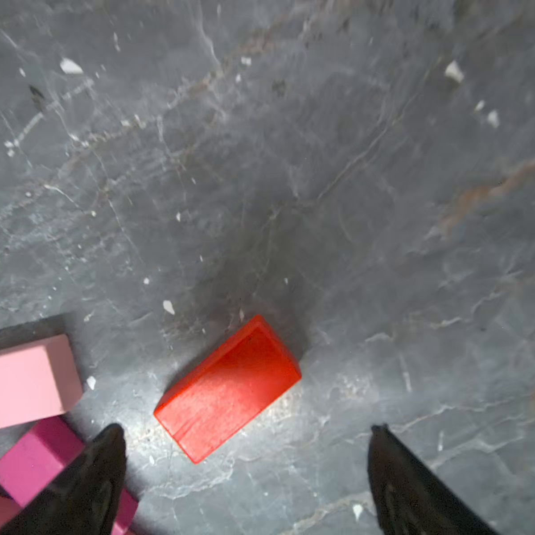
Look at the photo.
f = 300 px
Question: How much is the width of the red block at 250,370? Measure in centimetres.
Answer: 2.9cm.

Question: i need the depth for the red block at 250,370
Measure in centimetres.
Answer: 12.0cm.

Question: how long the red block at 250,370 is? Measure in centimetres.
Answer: 5.9cm.

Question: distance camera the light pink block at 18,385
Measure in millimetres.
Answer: 127mm.

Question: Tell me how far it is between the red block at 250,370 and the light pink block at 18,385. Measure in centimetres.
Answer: 9.9cm.

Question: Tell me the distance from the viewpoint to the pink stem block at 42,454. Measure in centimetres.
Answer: 13.0cm.

